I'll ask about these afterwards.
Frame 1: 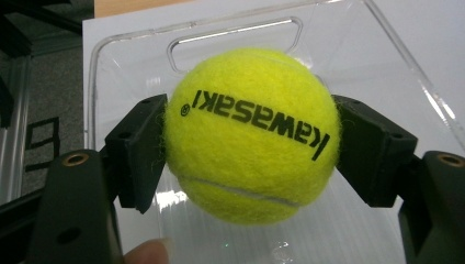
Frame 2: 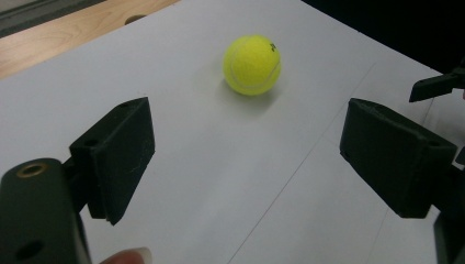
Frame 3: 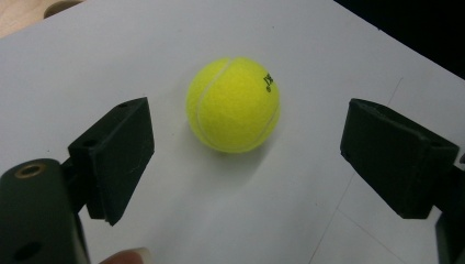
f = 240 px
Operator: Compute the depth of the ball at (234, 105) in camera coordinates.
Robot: 14.0 centimeters.
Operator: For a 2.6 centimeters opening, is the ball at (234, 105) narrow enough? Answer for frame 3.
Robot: No.
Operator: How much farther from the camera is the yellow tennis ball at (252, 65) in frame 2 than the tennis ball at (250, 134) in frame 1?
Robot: 16.6 centimeters.
